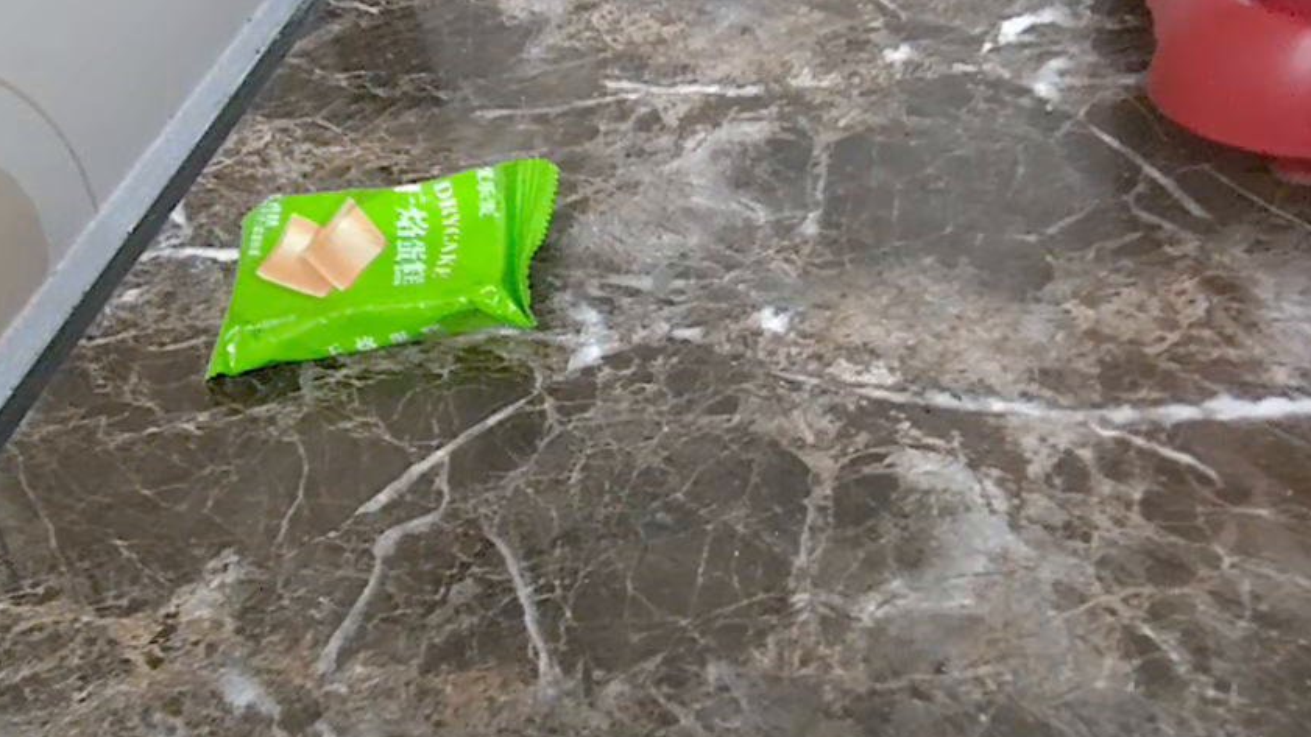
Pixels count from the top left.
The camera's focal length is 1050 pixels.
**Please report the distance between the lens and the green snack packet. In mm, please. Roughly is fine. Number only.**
245

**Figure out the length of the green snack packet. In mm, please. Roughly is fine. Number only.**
77

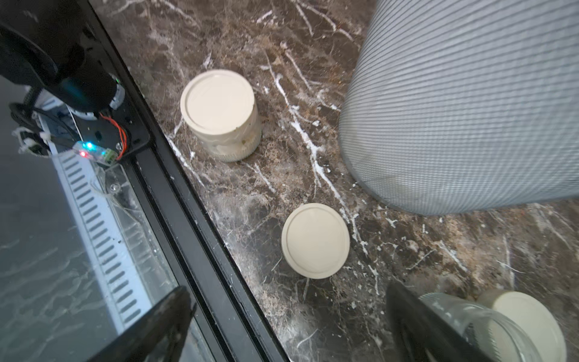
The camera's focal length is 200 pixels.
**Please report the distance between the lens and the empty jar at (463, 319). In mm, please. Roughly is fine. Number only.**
181

